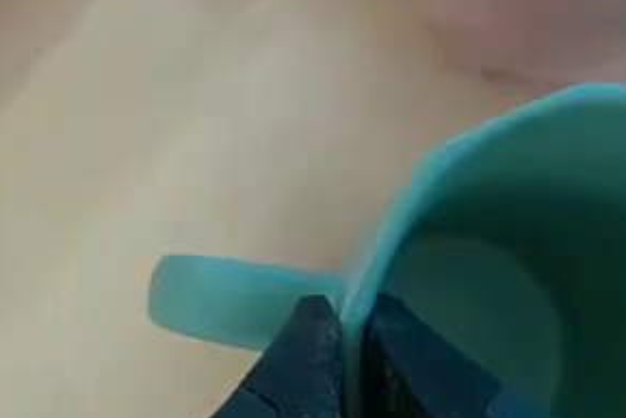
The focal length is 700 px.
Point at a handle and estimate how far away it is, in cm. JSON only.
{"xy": [222, 299], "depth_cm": 11.1}
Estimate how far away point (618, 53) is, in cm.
20.2
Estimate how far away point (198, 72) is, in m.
0.21
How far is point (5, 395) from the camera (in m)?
0.20
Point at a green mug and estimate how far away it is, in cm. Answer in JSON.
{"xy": [622, 247], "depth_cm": 14.1}
